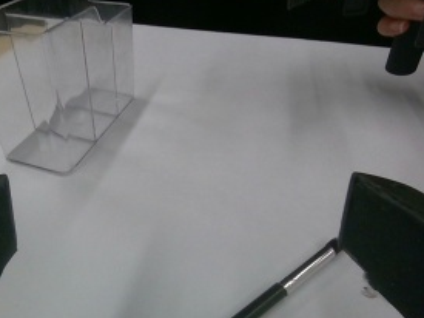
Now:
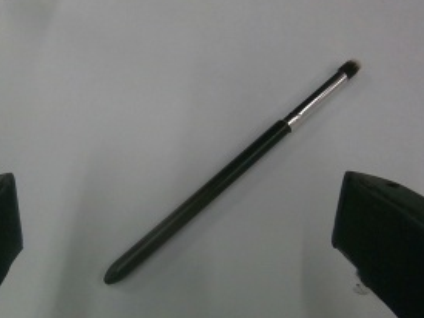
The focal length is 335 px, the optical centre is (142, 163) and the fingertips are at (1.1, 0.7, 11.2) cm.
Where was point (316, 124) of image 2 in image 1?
[313, 291]
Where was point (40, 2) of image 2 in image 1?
[87, 180]
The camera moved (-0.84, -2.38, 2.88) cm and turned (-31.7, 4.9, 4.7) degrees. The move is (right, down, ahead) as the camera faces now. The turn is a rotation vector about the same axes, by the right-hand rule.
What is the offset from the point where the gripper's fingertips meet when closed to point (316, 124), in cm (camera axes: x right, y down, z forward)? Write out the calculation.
In image 1: (313, 291)
Lens distortion: small
Corrected for the turn = (313, 291) rotated by (31.7, -4.9, -4.7) degrees = (274, 86)
Shift in x = 274 - 316 = -42 px
Pixels from centre = 274 - 142 = 132 px
Depth = (focal length × move right - pixels from centre × move ahead) / shift = (335 × (-0.84) - 132 × 2.88) / (-42) = (-281.4 - 380.16) / (-42) = -661.56 / (-42) = 15.8 cm
Right of the camera = (x - centre x) × depth / focal length = (316 - 142) × 15.8 / 335 = 8.2 cm
Down from the camera = (y - centre y) × depth / focal length = (124 - 163) × 15.8 / 335 = -1.8 cm
From the fingertips = (right, down, depth) - fingertips = (8.2, -1.8, 15.8) - (1.1, 0.7, 11.2) = (7.1, -2.5, 4.6) cm
Between the fingers? no
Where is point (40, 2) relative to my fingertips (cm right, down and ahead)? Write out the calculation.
In image 1: (87, 180)
Lens distortion: small, but there's too little parallax to triangulate reliably
Estimated depth ≈ 17.4 cm
Right of the camera = (x - centre x) × depth / focal length = (40 - 142) × 17.4 / 335 = -5.3 cm
Down from the camera = (y - centre y) × depth / focal length = (2 - 163) × 17.4 / 335 = -8.4 cm
From the fingertips = (right, down, depth) - fingertips = (-5.3, -8.4, 17.4) - (1.1, 0.7, 11.2) = (-6.4, -9.1, 6.2) cm
Between the fingers? no
